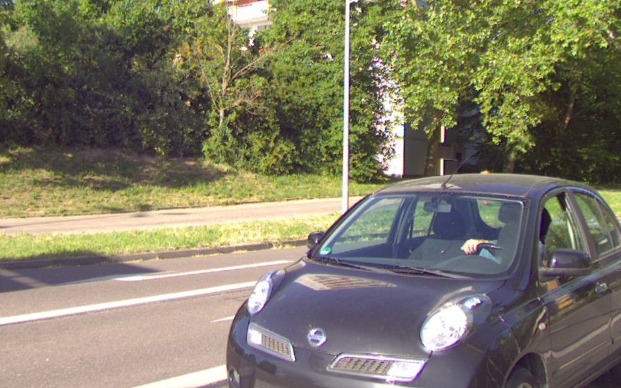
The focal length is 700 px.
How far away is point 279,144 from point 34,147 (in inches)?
415

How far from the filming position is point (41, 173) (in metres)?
22.7

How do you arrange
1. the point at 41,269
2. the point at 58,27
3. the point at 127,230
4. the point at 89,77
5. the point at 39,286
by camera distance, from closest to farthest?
the point at 39,286, the point at 41,269, the point at 127,230, the point at 58,27, the point at 89,77

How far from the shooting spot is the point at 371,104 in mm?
34017

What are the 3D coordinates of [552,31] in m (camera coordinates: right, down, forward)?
(11.36, -7.57, 36.77)

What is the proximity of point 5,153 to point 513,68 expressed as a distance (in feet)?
72.9

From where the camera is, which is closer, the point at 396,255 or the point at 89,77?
the point at 396,255

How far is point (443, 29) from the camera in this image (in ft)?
116

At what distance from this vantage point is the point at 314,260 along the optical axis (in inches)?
182

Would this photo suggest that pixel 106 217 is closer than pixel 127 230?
No

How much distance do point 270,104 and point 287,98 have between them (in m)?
1.69

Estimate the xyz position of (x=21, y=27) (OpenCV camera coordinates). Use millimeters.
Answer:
(-13696, -7699, 31425)

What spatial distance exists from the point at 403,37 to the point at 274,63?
6097 millimetres

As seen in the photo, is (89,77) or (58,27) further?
(89,77)

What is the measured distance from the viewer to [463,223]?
21.6 ft

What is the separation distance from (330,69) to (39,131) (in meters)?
14.7

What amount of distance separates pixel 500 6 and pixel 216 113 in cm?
1466

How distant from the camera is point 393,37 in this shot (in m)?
35.6

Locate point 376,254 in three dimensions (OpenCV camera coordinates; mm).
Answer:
(473, 439, 5542)

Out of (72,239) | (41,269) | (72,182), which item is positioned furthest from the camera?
(72,182)

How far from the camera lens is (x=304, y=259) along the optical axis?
185 inches

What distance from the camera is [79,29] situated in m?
25.4

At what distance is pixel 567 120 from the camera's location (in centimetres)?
5502
